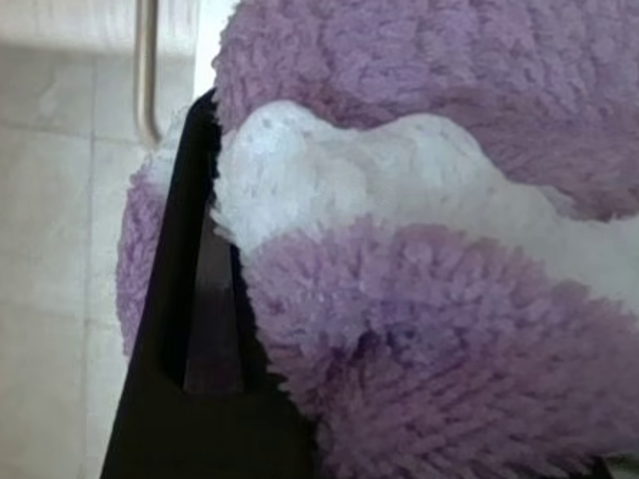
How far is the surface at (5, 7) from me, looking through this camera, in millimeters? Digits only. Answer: 1006
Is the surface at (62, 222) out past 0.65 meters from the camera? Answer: yes
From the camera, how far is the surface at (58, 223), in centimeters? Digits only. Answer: 149.1
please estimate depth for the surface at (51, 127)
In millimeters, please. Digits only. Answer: 1470
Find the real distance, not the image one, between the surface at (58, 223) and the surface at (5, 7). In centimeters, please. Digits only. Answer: 54.3
